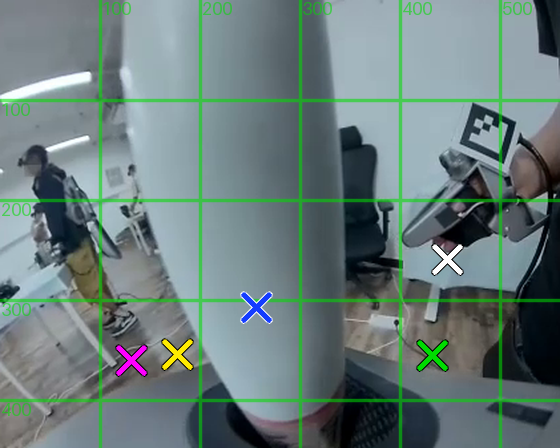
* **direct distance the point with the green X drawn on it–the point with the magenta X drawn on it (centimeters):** 192.6
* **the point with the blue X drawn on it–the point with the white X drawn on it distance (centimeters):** 99.3
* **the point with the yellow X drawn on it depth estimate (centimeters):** 112.1
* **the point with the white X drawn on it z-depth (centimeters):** 69.3
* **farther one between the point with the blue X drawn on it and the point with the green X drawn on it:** point with the green X drawn on it
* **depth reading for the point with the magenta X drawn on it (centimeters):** 109.1
